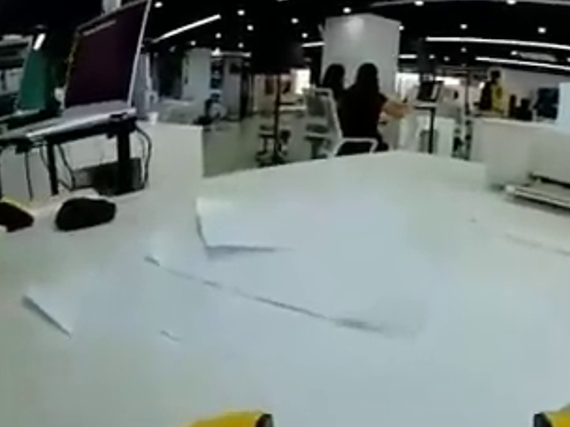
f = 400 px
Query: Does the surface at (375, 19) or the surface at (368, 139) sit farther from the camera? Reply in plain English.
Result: I'd go with the surface at (375, 19).
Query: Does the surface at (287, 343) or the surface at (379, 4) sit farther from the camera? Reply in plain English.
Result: I'd go with the surface at (379, 4).
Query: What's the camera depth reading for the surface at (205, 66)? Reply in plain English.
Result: 17.4 ft, roughly.
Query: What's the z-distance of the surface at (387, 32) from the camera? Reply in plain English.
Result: Around 17.3 ft.
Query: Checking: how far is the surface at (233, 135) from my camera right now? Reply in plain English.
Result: Depth: 17.1 ft.
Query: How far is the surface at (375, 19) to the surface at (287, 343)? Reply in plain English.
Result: About 19.4 ft apart.
